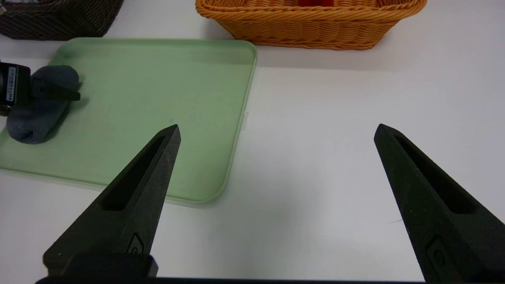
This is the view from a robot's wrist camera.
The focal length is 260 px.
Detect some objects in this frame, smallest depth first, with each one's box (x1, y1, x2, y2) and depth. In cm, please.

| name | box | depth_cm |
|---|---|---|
| brown wicker basket | [196, 0, 427, 50] | 32.8 |
| green tray | [0, 38, 256, 203] | 41.3 |
| brown wicker basket | [0, 0, 123, 41] | 43.2 |

